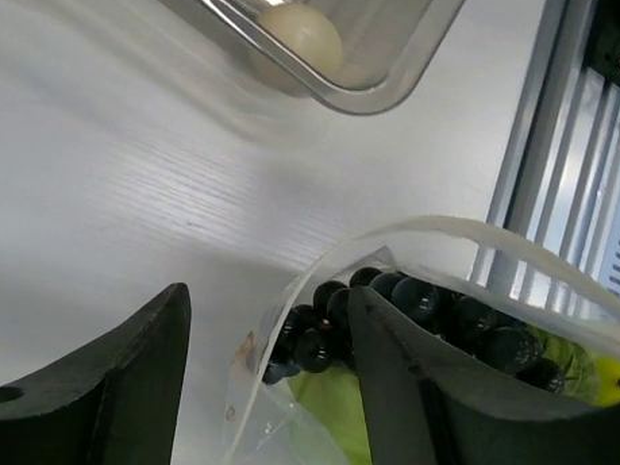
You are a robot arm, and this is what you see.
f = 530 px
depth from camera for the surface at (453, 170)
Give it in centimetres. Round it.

around 40 centimeters

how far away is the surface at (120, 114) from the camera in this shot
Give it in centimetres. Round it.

around 30 centimeters

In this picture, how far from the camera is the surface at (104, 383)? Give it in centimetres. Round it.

around 8 centimeters

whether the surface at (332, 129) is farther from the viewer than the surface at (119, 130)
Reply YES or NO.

YES

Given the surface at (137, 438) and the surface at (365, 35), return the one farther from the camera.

the surface at (365, 35)

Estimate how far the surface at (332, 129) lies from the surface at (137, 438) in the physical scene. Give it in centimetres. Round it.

around 29 centimeters

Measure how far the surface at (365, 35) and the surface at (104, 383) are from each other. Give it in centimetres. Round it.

around 34 centimeters

